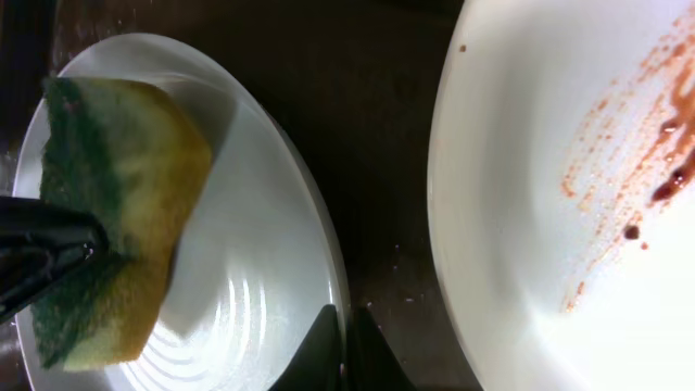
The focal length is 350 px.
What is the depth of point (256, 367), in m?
0.13
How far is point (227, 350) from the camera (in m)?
0.14
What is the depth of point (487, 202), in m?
0.08
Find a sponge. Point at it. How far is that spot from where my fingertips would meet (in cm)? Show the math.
Where the fingertips would meet: at (343, 323), depth ~ 9.5 cm
Sponge: at (119, 186), depth ~ 11.6 cm
Ahead = object depth - fingertip depth = 11.6 - 9.5 = 2.1 cm
Right of the fingertips ~ -7.4 cm
Down from the fingertips ~ -3.7 cm
Distance = sqrt(ahead**2 + right**2 + down**2) = sqrt(2.1**2 + (-7.4)**2 + (-3.7)**2) = 8.5 cm
